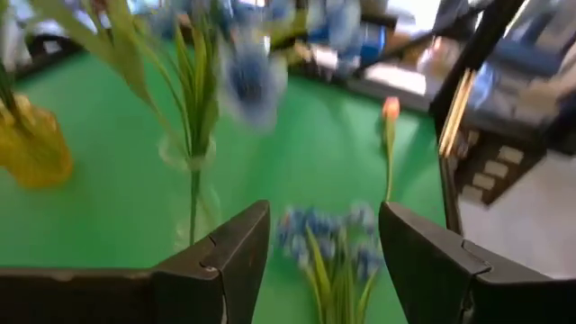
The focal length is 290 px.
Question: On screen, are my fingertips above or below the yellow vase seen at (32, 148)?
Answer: Below.

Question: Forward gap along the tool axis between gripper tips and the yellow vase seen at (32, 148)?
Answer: 8.9 in.

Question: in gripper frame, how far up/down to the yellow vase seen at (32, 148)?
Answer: Down: 1.6 in.

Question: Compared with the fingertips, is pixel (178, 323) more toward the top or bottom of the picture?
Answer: Bottom.

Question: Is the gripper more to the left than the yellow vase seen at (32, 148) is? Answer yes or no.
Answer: No.

